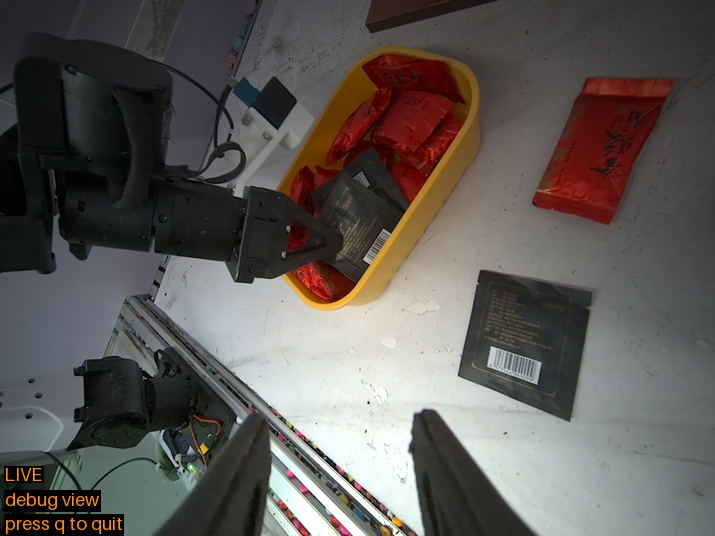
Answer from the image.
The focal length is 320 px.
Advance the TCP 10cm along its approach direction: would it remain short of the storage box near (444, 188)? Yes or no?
yes
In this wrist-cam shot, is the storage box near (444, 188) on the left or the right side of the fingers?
right
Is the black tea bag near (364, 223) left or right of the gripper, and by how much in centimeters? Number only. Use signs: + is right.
2.4
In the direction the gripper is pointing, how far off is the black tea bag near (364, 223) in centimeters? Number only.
22.5
